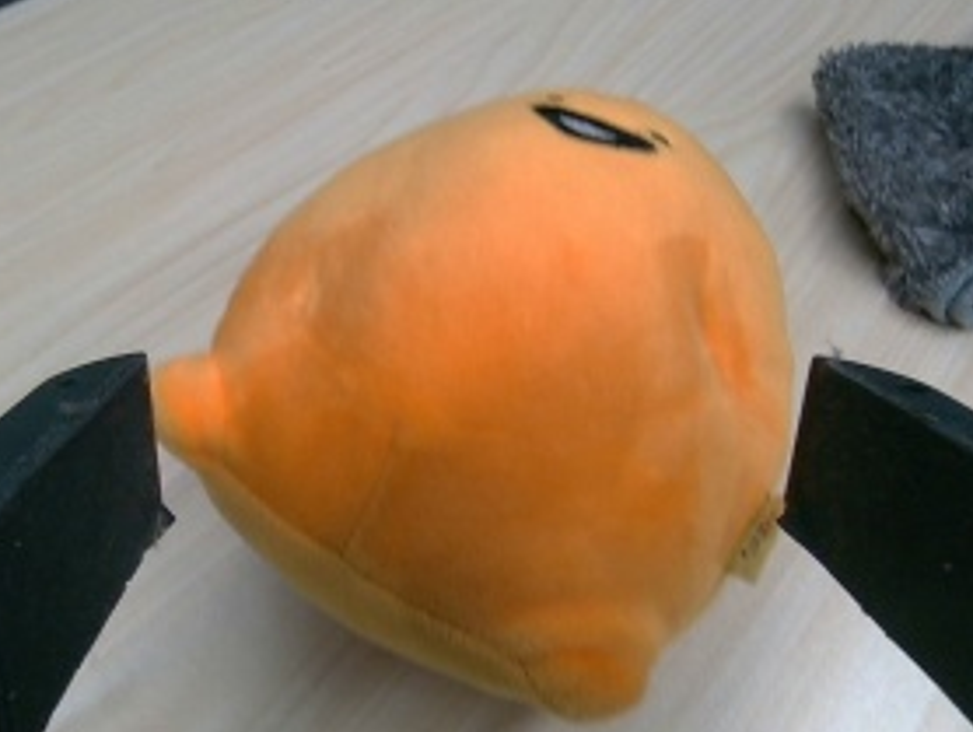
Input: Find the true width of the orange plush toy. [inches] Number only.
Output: 4.3
